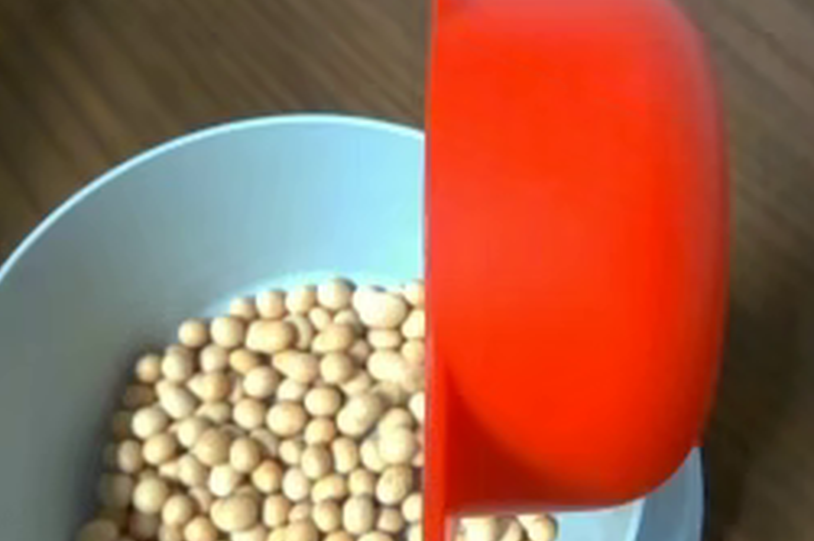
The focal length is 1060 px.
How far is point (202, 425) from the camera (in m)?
0.211
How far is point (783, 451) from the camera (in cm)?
25.2
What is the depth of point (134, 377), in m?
0.215
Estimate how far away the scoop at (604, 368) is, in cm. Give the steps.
True size ≈ 2.8 cm
Edge pixels: (430, 367), (716, 369)
Size in pixels = √((716 − 430)² + (369 − 367)²) = 286 px
Distance from the camera = focal length × true size / size in pixels = 1060 × 2.8 / 286 = 10.4 cm
